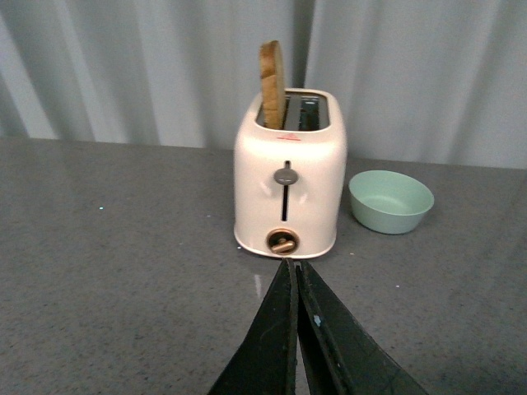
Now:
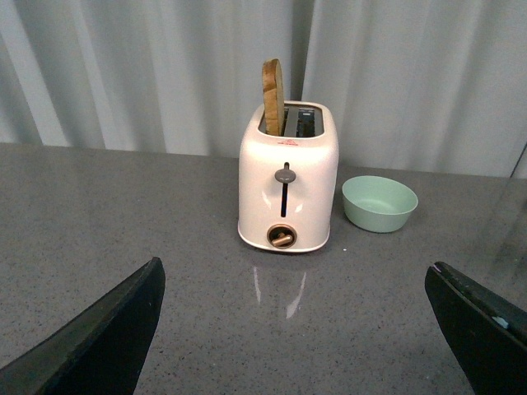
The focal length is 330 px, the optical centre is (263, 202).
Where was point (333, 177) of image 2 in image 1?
[340, 177]
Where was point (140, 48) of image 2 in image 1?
[127, 32]
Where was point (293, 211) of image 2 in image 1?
[295, 214]
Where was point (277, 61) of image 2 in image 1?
[276, 43]
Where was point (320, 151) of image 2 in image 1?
[325, 148]
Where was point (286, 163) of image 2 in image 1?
[287, 161]
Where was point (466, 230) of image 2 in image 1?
[485, 230]
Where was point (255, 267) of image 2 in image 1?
[253, 276]
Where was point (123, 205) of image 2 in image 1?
[111, 204]
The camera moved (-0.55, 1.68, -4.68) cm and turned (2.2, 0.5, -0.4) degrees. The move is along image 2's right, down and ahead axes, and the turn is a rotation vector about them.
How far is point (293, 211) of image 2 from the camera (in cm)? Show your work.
Match in image 1: (295, 214)
Lens distortion: small
Without the rotation = (295, 214) rotated by (-2.2, -0.5, 0.4) degrees = (292, 227)
Disparity in y = 227 - 211 = 16 px
Pixels from centre = 227 - 202 = 25 px
Depth = (focal length · move down - pixels from centre · move ahead) / disparity = (330 · 1.68 - 25 · (-4.68)) / 16 = (554.4 - (-117)) / 16 = 671.4 / 16 = 42.0 cm
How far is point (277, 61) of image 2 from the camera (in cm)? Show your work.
Match in image 1: (276, 43)
Lens distortion: small
Without the rotation = (276, 43) rotated by (-2.2, -0.5, 0.4) degrees = (274, 58)
Disparity in x = 274 - 277 = -3 px, too small to triangulate
Estimated depth ≈ 43.0 cm
